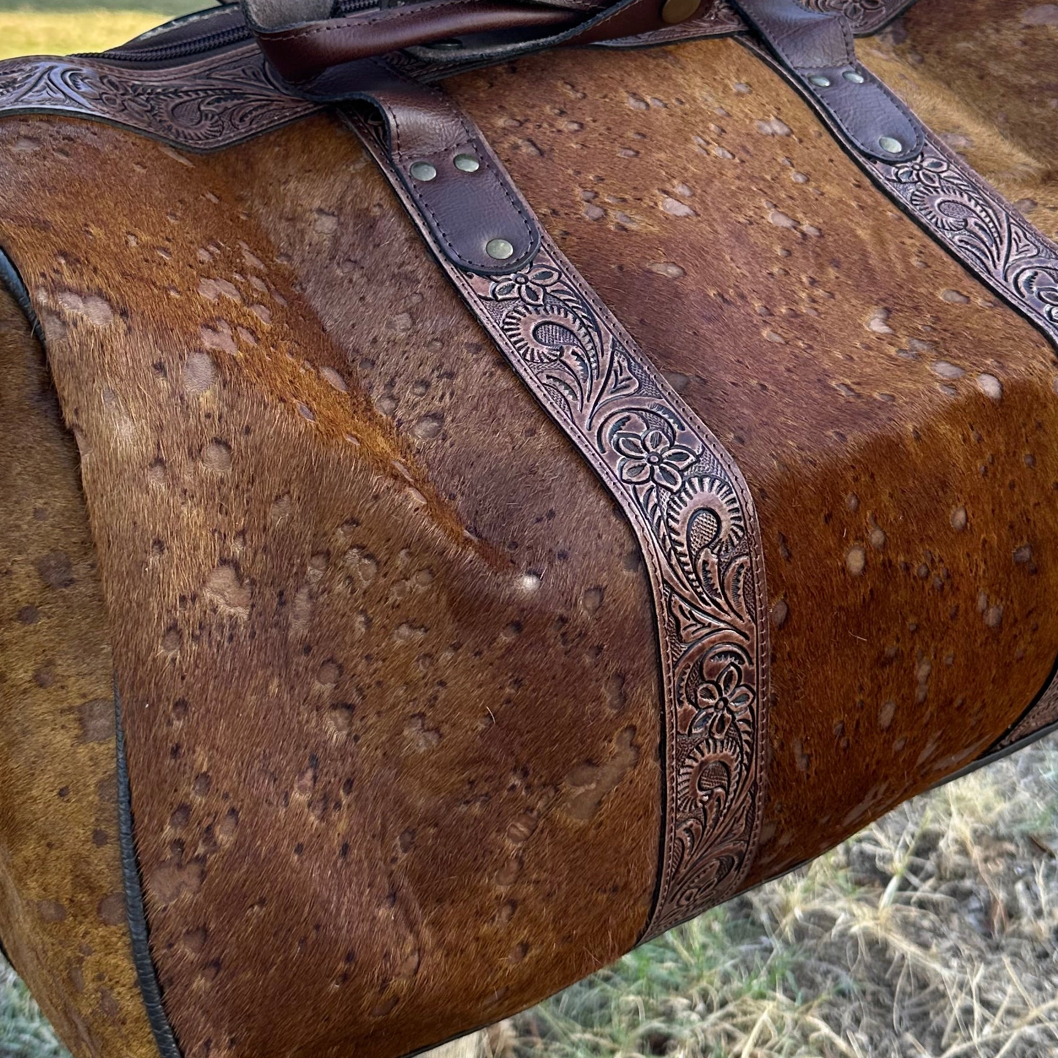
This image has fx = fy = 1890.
1. distance the surface at (426,500) and the tooled leather trim at (671,542)
Tell me briefly.
Between the surface at (426,500) and the tooled leather trim at (671,542), the distance is 6.5 centimeters.
2. distance from camera to the tooled leather trim at (671,542)? Tell me briefly.
The range from the camera to the tooled leather trim at (671,542) is 49.6 centimeters.
3. Can you estimate how far the surface at (848,658) is from the surface at (271,670)? Tell me briefly.
Measured in 3D, the distance from the surface at (271,670) to the surface at (848,658) is 17.4 centimeters.
